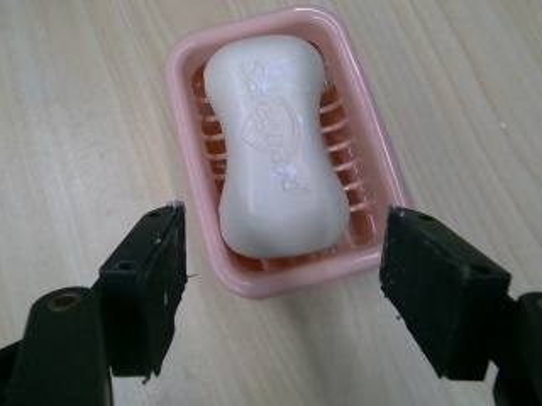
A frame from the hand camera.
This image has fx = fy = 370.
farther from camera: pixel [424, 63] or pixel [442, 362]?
Pixel [424, 63]
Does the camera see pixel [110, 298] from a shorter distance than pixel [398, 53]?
Yes
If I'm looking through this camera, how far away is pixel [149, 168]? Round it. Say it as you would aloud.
Nineteen centimetres
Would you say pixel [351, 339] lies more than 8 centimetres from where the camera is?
Yes
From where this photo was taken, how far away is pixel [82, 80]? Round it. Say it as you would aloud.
Nineteen centimetres
